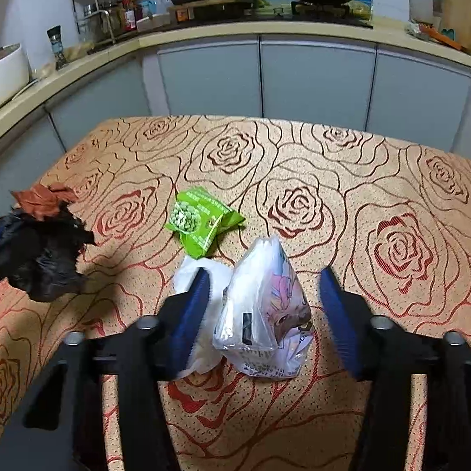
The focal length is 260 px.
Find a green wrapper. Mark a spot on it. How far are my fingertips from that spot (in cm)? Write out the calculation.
Where the fingertips would meet: pixel (267, 281), depth: about 12.9 cm
Green wrapper: pixel (198, 217), depth: about 19.6 cm
Ahead = object depth - fingertip depth = 19.6 - 12.9 = 6.7 cm
Right of the fingertips: about -5.3 cm
Down from the fingertips: about -3.1 cm
Straight-line distance = sqrt(ahead^2 + right^2 + down^2) = sqrt(6.7^2 + (-5.3)^2 + (-3.1)^2) = 9.1 cm
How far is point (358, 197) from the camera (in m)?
0.233
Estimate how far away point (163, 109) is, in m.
0.886
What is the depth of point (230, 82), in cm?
78.2
